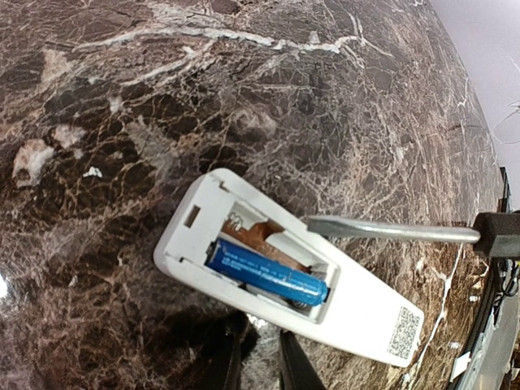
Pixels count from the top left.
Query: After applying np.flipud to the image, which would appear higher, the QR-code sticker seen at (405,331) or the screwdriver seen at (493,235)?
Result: the QR-code sticker
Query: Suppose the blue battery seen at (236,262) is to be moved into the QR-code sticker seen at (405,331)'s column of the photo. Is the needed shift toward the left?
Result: no
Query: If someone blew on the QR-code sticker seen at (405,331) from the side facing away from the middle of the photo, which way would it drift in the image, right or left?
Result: left
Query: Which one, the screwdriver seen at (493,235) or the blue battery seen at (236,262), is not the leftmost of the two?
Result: the screwdriver
